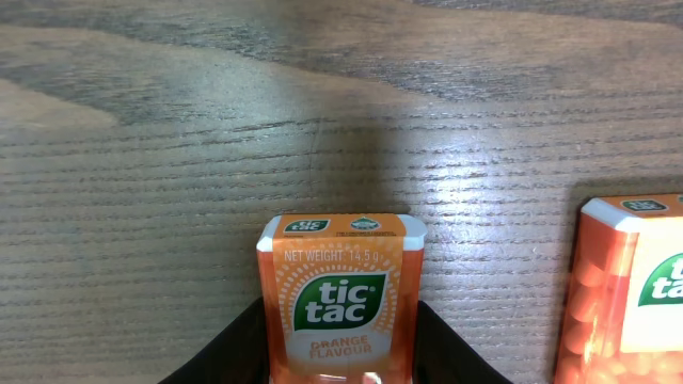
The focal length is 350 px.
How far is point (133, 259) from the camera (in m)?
0.092
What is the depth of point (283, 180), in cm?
8.6
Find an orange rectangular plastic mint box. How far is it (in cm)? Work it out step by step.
Location: (339, 260)
Edges: (265, 299), (417, 299)
Apparent span = 417 - 265 = 152 px
Actual span ~ 3.5 cm
Depth = focal length * actual span / apparent span = 350 * 3.5 / 152 = 8.1 cm
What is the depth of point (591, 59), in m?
0.077
